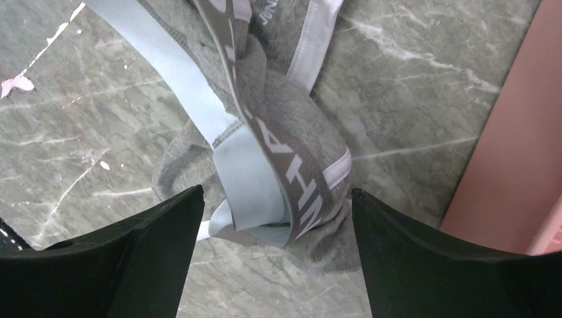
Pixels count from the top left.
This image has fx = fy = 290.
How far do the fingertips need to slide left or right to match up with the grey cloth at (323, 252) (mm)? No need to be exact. 27 millimeters right.
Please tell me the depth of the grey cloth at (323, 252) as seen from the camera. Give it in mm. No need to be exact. Roughly 165 millimeters.
